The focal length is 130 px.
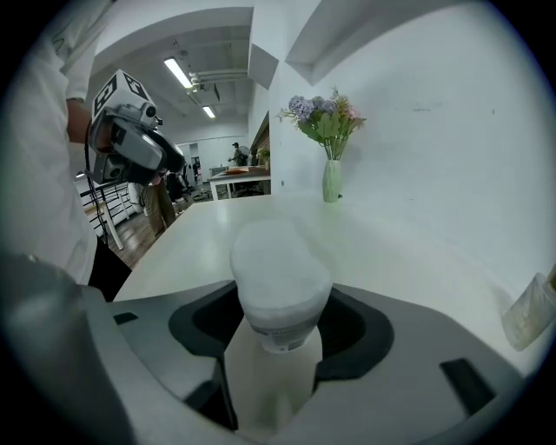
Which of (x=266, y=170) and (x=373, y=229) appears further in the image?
(x=266, y=170)

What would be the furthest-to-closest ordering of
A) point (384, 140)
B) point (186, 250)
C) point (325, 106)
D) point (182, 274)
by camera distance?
point (384, 140), point (325, 106), point (186, 250), point (182, 274)

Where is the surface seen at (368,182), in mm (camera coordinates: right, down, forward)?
(302, -130, 378)

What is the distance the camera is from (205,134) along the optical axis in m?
4.242

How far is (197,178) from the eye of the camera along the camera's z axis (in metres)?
4.088

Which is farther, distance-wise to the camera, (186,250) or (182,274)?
(186,250)

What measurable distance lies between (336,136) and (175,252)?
17.27 inches

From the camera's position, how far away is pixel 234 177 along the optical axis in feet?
4.163

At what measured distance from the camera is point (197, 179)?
4089mm

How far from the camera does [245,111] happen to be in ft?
13.382

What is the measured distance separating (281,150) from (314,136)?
0.419m

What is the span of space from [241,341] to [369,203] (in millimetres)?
472

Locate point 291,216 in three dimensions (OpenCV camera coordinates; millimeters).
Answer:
(32, -10, 308)

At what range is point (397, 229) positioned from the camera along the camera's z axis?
0.230m

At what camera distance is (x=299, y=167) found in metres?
0.740

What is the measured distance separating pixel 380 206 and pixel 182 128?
21.290ft

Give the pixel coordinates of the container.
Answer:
(278, 273)

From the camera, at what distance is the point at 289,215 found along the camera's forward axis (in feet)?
1.038
